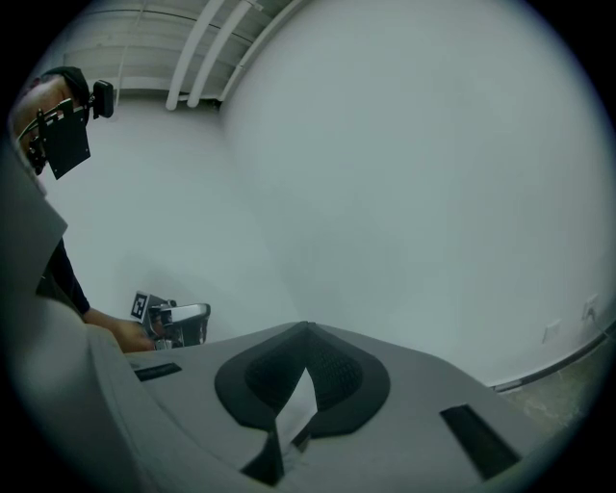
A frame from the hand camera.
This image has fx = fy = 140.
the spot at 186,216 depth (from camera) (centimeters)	79.7
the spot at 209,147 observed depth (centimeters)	113.1
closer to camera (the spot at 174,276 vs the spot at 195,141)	spot at 174,276
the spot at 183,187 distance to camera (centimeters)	84.0
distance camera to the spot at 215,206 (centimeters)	97.1
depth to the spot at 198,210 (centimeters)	87.3
